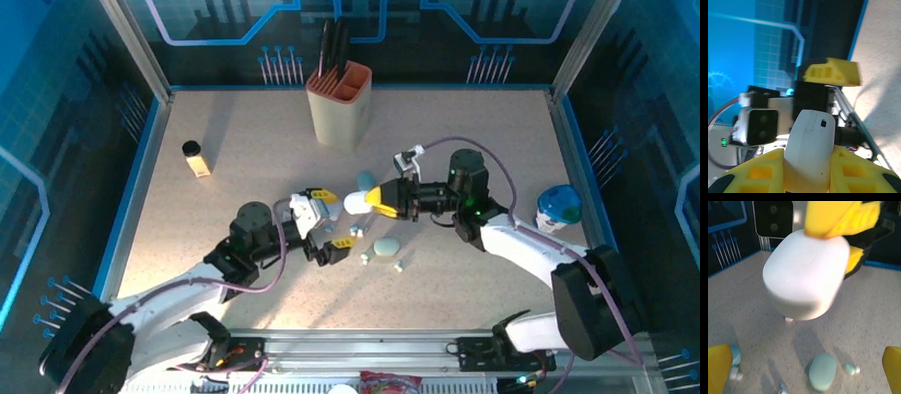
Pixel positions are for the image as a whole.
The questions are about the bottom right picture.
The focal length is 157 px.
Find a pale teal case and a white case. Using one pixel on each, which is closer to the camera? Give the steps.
Pale teal case: at (822, 371), depth ≈ 25.3 cm
White case: at (804, 279), depth ≈ 7.2 cm
Compare the depths: 7.2 < 25.3
Closer: white case
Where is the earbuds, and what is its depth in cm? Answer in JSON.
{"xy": [850, 369], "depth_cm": 26.7}
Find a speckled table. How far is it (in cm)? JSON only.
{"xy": [885, 309], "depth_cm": 40.3}
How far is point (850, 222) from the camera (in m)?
0.095
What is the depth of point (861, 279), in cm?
53.4
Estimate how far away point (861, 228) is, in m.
0.109
